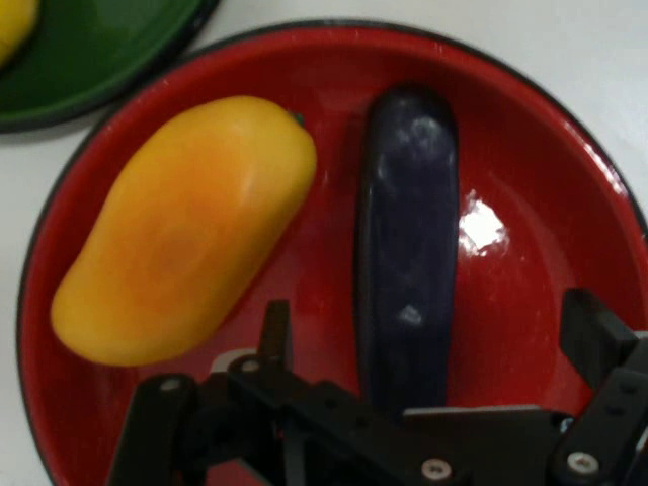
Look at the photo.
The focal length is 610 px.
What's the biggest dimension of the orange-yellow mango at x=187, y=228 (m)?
0.110 m.
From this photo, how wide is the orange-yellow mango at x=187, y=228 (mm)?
60 mm.
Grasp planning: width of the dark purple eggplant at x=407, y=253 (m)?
0.036 m.
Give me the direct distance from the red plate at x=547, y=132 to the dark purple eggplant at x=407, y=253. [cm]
6.8 cm.
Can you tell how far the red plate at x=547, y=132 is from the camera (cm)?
22.4 cm.
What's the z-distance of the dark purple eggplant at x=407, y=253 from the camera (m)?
0.219 m.
